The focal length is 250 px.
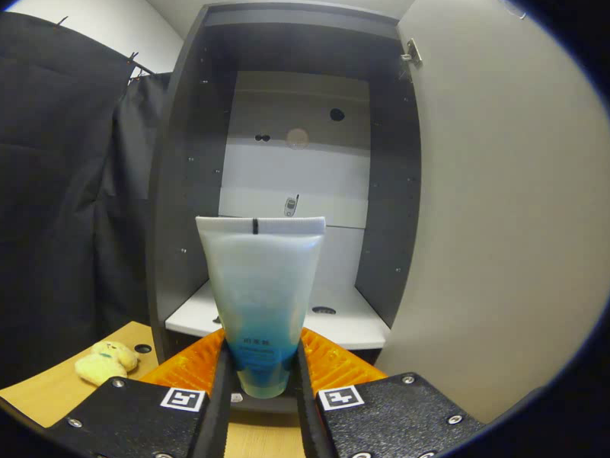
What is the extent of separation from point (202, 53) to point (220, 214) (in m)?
0.40

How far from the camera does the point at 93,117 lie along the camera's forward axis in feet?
2.19

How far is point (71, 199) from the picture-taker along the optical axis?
62.7 cm

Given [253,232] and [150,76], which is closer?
[253,232]

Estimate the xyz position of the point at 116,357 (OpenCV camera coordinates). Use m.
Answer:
(-0.437, 0.370, 0.397)

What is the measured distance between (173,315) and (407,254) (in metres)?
0.37

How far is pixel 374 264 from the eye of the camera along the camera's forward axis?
493 millimetres

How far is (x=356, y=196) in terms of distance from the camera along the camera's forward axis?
582 mm

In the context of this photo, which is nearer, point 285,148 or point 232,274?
point 232,274

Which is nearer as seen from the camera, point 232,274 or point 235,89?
point 232,274

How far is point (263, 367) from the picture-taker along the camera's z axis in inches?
4.22

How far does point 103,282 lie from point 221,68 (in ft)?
3.21

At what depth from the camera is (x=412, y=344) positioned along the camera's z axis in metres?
0.27

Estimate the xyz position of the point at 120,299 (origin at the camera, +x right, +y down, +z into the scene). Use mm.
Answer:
(-717, 338, 759)

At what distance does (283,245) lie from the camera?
0.284 ft

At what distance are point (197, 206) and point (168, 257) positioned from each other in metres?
0.14

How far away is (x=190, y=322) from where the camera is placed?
31.1 centimetres

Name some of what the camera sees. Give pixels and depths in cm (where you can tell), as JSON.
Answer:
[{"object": "translucent squeeze tube", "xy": [260, 280], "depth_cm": 9.0}, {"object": "dark grey cabinet", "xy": [184, 165], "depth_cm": 33.5}, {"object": "small yellow plush toy", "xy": [106, 362], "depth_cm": 35.5}, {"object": "wooden table", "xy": [55, 394]}]
